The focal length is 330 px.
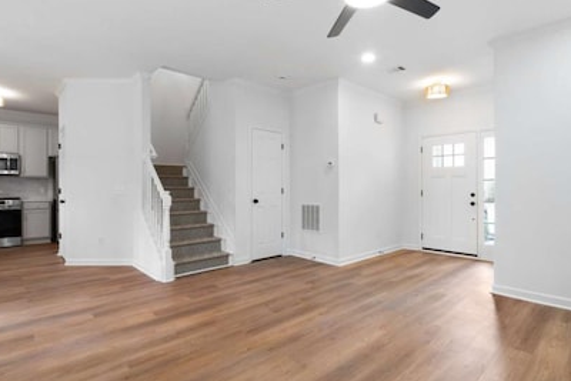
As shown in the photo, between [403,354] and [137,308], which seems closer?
[403,354]

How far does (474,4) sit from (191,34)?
112 inches

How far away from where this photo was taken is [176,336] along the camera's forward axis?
2766 mm

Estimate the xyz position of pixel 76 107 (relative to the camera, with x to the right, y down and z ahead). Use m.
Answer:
(-3.23, -1.30, 5.28)

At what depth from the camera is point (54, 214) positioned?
7394mm

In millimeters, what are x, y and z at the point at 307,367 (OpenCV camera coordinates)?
(165, 1206, 2228)

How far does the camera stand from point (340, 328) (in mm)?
2804

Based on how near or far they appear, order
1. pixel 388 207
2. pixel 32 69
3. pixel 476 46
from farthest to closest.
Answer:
pixel 388 207
pixel 32 69
pixel 476 46

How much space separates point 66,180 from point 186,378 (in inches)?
175

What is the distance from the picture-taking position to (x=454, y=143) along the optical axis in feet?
18.3

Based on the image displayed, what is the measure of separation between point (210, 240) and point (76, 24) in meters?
3.13

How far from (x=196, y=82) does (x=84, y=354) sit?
561 cm

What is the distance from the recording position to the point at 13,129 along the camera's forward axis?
7006mm

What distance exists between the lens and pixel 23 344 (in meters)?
2.68

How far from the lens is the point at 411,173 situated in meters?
6.09

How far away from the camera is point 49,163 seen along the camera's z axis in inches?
289

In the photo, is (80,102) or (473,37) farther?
(80,102)

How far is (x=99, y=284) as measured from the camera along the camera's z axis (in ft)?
13.8

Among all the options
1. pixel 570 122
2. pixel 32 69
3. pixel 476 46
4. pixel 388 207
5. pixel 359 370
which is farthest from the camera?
pixel 388 207

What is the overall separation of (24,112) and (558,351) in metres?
9.45

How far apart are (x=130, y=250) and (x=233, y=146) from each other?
2290 millimetres

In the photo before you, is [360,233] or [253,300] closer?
[253,300]

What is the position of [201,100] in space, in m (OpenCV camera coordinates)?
(-1.52, -1.68, 6.14)
